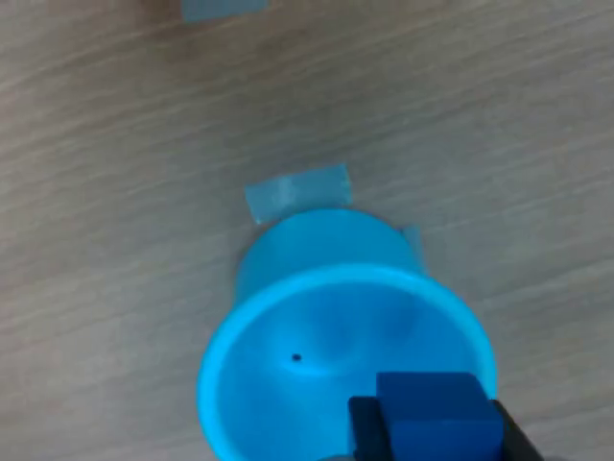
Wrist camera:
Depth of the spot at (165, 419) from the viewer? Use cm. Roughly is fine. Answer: 29 centimeters
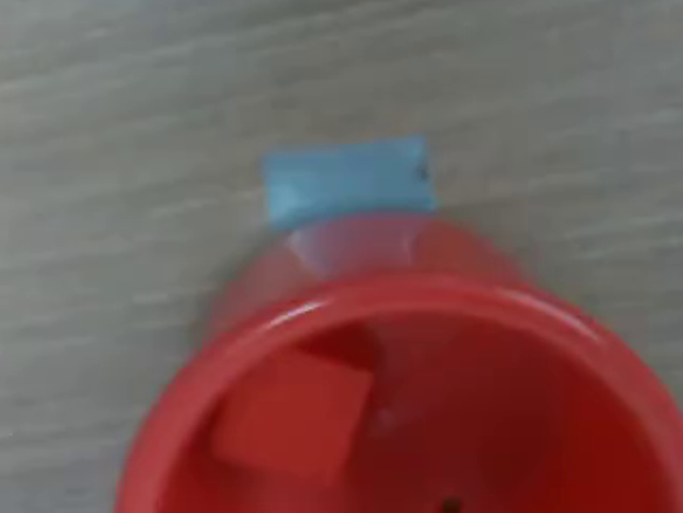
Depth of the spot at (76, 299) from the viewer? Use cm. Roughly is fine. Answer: 27 centimeters
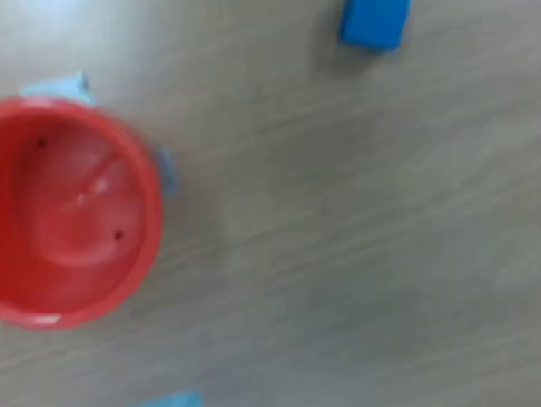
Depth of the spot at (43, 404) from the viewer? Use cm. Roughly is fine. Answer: 37 centimeters
